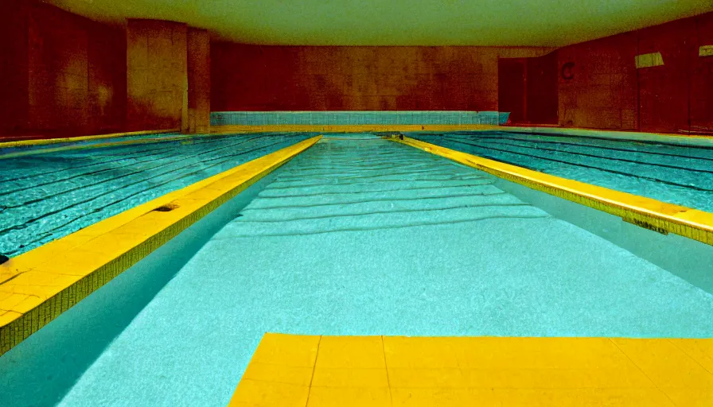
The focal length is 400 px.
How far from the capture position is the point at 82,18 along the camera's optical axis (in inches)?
314

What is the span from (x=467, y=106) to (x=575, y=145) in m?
6.12

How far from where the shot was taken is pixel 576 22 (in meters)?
7.90

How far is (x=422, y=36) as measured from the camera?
926 cm

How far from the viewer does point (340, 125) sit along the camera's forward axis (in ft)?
34.9

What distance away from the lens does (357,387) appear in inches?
26.4

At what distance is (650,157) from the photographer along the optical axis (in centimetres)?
358

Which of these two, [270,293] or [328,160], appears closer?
[270,293]

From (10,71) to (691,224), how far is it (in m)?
9.05

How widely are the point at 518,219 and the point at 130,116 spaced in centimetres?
858

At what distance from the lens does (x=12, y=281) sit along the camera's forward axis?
0.86 metres

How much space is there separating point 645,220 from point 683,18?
9.03 metres

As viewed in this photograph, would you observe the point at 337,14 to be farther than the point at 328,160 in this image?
Yes

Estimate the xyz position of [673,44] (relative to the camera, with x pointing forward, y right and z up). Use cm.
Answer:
(797, 627, 314)

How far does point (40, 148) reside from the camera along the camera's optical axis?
441 cm

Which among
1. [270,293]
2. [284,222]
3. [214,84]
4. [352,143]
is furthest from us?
[214,84]

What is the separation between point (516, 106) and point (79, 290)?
13.5 metres

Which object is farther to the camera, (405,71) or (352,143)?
(405,71)

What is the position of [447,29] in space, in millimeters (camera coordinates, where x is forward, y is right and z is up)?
(8609, 1945, 3712)

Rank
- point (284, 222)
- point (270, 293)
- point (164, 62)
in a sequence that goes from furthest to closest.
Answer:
point (164, 62) → point (284, 222) → point (270, 293)

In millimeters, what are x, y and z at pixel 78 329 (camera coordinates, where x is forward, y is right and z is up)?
(865, -596, -270)

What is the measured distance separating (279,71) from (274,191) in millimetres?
8517

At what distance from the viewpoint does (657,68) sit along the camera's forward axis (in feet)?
27.2
